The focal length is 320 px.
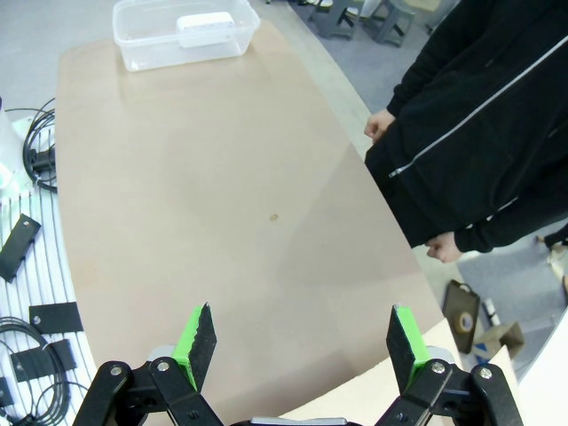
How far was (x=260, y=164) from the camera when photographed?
0.595 m

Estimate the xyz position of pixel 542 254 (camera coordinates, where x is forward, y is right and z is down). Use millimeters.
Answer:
(2067, 2179, 278)

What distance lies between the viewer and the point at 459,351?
59.65 inches

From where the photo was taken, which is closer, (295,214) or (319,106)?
(295,214)

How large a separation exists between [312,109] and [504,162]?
424mm

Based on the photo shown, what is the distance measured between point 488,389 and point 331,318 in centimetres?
44.9

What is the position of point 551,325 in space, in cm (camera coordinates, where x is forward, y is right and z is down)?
(178.3, 209.6, 81.4)

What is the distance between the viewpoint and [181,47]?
597 millimetres

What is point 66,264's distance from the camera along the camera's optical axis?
55.5cm

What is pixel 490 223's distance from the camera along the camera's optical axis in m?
0.610

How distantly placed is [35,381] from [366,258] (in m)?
0.691

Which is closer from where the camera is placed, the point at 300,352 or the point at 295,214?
the point at 300,352

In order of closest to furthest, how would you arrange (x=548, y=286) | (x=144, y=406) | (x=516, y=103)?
(x=144, y=406) < (x=516, y=103) < (x=548, y=286)

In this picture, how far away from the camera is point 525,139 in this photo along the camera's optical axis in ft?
1.463

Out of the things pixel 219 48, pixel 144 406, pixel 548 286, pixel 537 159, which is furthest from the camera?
pixel 548 286

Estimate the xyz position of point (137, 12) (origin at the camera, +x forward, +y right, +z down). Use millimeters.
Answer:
(619, -362, -515)

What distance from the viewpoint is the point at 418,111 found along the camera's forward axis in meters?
0.630

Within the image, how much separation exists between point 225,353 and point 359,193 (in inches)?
15.42

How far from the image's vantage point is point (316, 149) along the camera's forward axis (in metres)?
0.645

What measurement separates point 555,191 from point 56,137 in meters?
0.964

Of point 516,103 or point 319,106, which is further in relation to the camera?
point 319,106

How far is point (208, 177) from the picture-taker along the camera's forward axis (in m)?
0.556

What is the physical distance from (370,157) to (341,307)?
17.56 inches
